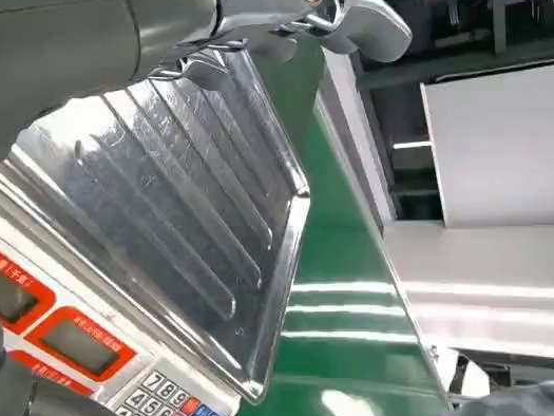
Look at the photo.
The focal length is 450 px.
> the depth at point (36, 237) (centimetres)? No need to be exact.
I'd estimate 18 cm.
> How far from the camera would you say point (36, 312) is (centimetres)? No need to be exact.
20 cm from the camera.
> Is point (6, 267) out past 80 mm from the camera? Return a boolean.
True
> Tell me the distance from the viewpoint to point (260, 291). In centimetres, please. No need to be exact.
Depth: 36 cm.
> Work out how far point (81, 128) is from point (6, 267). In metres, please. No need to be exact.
About 0.07 m apart.
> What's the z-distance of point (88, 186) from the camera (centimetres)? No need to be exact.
Point (88, 186) sits about 21 cm away.
